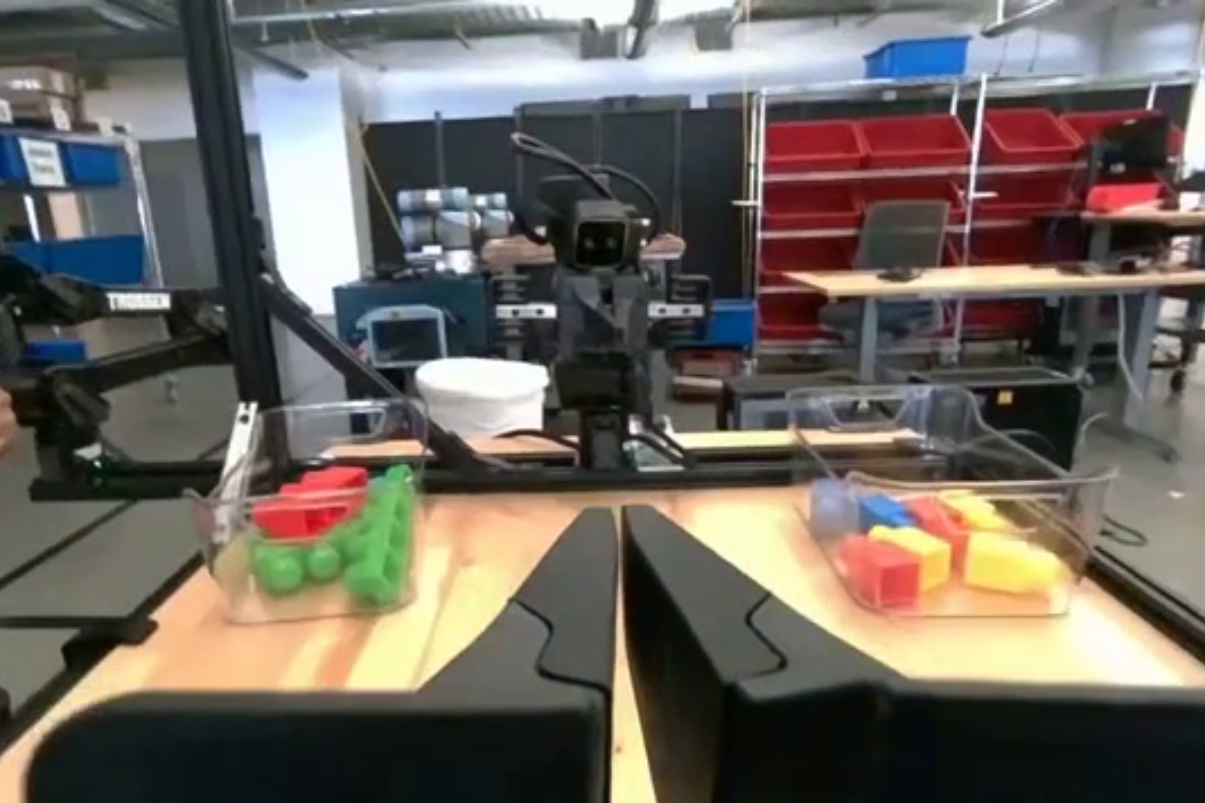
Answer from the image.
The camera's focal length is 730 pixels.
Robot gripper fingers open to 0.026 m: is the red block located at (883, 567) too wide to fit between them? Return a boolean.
true

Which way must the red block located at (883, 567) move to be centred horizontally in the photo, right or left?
left

